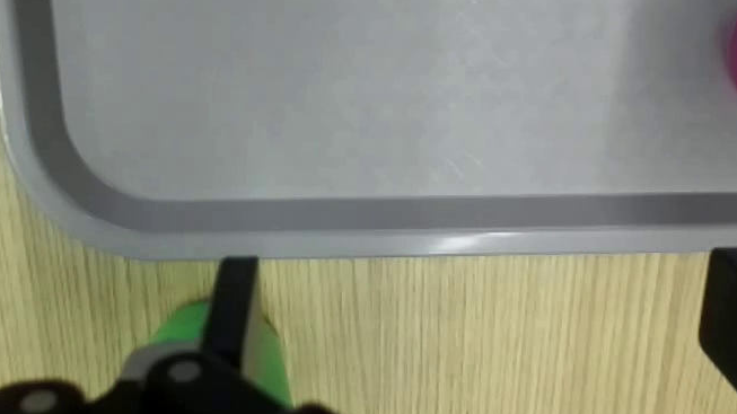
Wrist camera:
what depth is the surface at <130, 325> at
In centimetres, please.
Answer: About 34.8 centimetres
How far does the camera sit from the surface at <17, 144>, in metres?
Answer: About 0.301 metres
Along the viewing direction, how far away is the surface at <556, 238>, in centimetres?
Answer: About 33.3 centimetres
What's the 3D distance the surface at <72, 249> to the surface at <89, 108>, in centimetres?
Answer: About 6.1 centimetres
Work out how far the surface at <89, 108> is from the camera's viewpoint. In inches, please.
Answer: About 12.3 inches
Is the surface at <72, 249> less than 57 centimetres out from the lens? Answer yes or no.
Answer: Yes
